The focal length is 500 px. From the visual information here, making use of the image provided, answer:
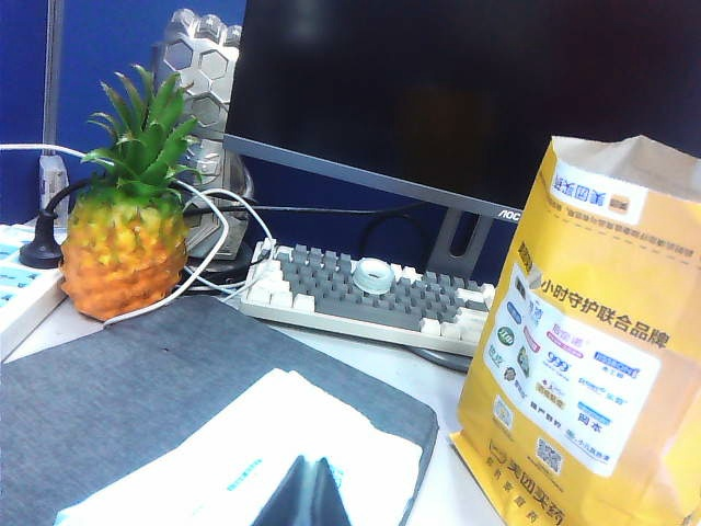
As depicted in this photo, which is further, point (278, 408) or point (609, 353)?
point (278, 408)

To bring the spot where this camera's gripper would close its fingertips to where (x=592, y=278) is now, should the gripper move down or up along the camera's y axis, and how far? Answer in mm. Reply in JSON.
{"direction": "up", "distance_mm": 30}

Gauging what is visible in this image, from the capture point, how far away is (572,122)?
51.0 cm

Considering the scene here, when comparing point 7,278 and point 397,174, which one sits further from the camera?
point 397,174

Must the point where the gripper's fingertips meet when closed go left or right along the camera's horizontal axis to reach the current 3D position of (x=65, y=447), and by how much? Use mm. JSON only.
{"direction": "left", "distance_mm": 163}

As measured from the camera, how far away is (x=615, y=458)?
0.279 metres

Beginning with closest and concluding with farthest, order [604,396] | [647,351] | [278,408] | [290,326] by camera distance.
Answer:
1. [647,351]
2. [604,396]
3. [278,408]
4. [290,326]

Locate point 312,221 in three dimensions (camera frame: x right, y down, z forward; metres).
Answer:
(-0.063, -0.057, 0.667)

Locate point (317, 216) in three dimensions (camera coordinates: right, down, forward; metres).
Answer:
(-0.057, -0.064, 0.665)

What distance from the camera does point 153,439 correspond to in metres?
0.320

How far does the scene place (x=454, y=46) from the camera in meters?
0.472

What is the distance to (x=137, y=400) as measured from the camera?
346 mm

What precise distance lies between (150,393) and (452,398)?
28.3cm

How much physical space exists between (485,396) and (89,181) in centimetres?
37.0

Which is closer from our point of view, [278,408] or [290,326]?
[278,408]

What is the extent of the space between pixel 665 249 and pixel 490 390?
0.174 meters

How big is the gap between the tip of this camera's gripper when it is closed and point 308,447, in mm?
207

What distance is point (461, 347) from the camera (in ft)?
1.795

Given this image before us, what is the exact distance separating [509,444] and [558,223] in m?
0.173

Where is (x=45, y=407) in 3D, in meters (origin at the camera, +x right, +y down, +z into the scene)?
(-0.196, 0.089, 0.311)

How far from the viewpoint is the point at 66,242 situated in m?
0.429

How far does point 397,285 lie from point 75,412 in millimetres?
368

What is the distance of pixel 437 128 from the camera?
501 millimetres

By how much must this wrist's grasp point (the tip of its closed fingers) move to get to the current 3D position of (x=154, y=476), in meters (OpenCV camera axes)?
(-0.092, 0.066, 0.151)

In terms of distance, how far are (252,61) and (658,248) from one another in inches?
14.87

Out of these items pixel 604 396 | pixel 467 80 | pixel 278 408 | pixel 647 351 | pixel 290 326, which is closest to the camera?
pixel 647 351

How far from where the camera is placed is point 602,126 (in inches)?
20.25
